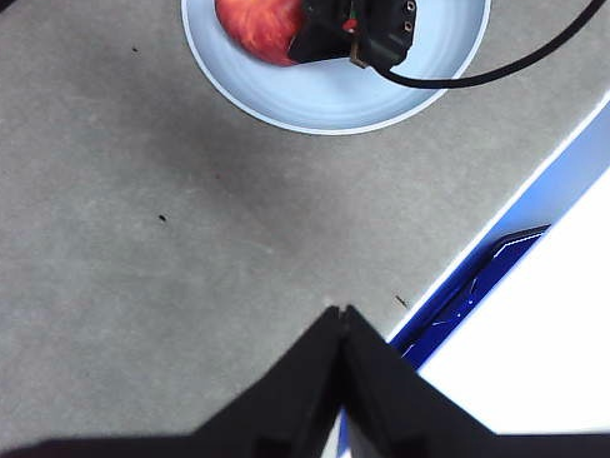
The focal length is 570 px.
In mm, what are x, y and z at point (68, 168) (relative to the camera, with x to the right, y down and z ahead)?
(-153, -40, 380)

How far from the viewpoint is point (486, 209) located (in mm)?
347

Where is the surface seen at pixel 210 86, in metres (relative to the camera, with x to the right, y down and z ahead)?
(-0.063, -0.095, 0.381)

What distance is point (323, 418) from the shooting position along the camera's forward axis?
97mm

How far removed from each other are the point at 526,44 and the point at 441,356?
0.689 ft

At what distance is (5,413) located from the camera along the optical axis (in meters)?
0.354

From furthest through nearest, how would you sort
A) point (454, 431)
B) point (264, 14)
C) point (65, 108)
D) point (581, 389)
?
point (65, 108) → point (264, 14) → point (581, 389) → point (454, 431)

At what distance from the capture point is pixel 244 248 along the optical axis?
358 mm

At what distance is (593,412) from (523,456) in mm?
321

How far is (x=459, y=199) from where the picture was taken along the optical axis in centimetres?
35.0

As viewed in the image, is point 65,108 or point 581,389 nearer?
point 581,389

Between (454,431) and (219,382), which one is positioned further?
(219,382)

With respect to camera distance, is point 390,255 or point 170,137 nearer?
point 390,255

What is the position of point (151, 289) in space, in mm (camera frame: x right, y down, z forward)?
(-94, 37, 359)

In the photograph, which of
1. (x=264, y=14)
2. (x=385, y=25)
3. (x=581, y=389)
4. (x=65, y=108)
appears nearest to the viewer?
(x=385, y=25)

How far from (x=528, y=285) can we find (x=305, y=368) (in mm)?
281

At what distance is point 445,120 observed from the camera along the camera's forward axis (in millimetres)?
361

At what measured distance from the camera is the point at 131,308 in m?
0.358

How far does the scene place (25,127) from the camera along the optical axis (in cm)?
38.9

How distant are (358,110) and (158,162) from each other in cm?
13.4

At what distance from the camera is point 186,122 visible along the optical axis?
37.8cm

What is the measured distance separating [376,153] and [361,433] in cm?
27.9

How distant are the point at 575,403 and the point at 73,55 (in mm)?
391
